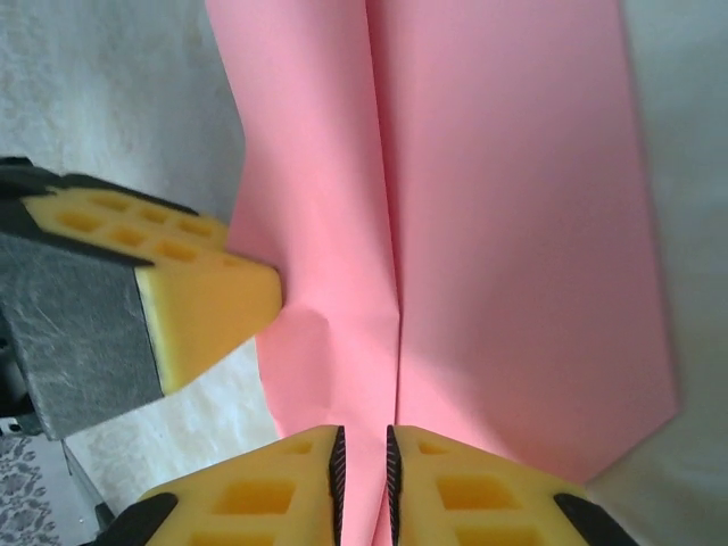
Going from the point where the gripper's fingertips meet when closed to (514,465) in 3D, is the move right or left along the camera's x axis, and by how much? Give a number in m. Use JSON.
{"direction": "right", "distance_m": 0.023}

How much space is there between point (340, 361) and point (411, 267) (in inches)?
1.55

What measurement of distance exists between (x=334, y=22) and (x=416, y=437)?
0.287 ft

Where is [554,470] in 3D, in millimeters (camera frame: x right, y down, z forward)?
(38, 39, 90)

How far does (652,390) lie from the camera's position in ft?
0.241

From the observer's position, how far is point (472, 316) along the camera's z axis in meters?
0.096

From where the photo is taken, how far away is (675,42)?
61mm

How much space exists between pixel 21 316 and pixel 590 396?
4.71 inches

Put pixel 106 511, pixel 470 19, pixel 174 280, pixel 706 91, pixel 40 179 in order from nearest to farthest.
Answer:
pixel 706 91, pixel 470 19, pixel 174 280, pixel 40 179, pixel 106 511

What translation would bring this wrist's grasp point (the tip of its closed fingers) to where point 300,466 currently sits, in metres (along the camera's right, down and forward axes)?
(-0.011, -0.005, -0.022)

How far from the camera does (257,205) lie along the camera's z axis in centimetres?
12.6

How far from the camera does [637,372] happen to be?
74mm

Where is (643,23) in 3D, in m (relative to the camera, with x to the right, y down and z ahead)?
(0.040, -0.037, 0.063)

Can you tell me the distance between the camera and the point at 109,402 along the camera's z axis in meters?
0.110

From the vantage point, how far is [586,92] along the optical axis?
0.232ft

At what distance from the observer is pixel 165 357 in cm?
10.7

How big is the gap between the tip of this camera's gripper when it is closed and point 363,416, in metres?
0.035

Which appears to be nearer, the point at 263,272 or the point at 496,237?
the point at 496,237

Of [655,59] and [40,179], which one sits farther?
[40,179]

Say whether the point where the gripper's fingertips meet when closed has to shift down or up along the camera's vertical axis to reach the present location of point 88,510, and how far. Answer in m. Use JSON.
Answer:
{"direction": "down", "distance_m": 0.291}

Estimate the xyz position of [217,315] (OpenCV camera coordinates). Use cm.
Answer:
(-3.7, 1.0, 11.4)

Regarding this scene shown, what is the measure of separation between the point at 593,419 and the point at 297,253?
8.1cm

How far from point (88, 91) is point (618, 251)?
0.270 m

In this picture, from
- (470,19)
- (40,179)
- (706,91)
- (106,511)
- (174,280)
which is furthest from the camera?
(106,511)

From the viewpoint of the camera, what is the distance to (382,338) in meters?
0.115

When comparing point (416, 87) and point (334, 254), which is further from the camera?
point (334, 254)

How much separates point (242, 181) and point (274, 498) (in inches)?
3.47
